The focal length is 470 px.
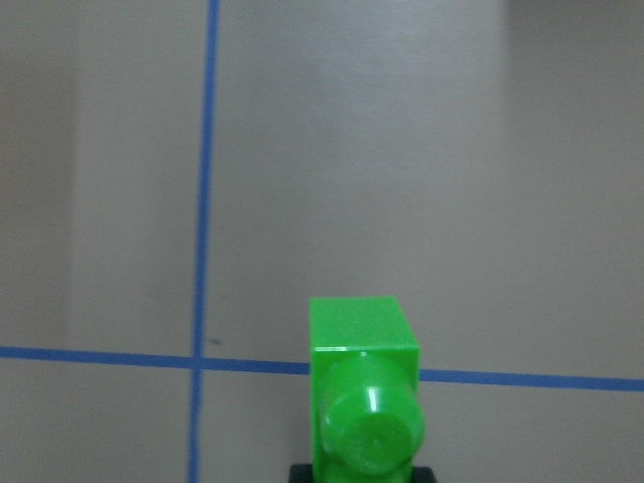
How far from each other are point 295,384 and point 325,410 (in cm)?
23.6

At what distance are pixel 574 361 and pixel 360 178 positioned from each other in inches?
9.12

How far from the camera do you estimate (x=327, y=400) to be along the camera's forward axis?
0.17 m

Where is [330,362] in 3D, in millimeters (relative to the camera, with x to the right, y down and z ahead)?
(3, 46, 176)

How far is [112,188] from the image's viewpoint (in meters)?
0.41

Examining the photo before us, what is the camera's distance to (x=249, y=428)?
15.39 inches

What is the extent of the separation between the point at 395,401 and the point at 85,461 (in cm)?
35.5

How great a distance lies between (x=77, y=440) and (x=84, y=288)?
0.426 feet

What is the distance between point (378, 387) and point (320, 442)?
36 mm

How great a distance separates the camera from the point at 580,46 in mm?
394

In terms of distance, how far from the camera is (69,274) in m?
0.40

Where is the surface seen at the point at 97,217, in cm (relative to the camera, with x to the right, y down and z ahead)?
(-19.7, -1.9, 40.6)

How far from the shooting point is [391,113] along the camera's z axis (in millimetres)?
398

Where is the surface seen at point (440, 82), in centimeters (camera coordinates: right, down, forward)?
(10.0, -13.5, 39.8)

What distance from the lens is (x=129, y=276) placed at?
0.40 m

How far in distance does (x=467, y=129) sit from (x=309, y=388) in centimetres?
25.6

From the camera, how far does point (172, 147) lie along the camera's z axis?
406 millimetres

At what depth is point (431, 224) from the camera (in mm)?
392
